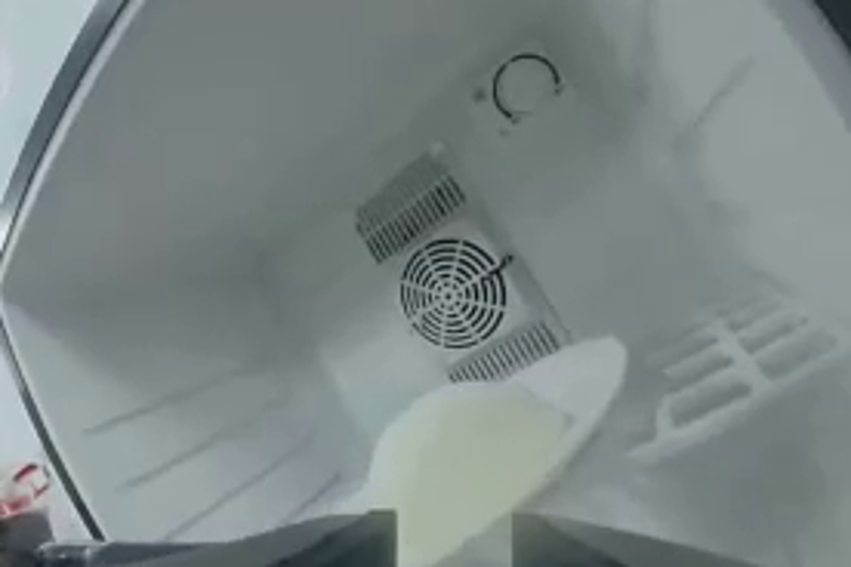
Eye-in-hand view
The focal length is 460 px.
- Quick check: width of the round fan vent seen at (x=451, y=281)?
A: 7.7 cm
B: 5.5 cm
- A
